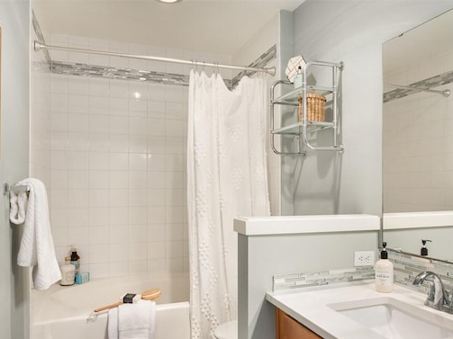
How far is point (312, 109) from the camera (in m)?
2.014
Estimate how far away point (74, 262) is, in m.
3.070
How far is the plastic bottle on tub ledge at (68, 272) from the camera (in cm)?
296.5
